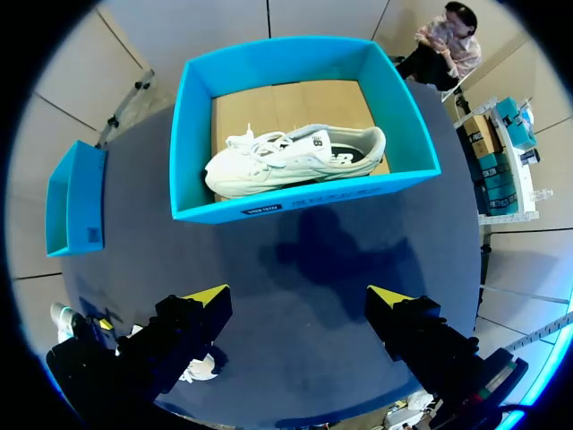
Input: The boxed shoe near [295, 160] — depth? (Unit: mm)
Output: About 234 mm.
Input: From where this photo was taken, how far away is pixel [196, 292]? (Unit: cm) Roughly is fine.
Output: About 32 cm.
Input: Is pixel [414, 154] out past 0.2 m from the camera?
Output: Yes.
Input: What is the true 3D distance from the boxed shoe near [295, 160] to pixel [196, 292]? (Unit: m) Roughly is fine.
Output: About 0.32 m.
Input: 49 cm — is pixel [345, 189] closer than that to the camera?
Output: Yes.
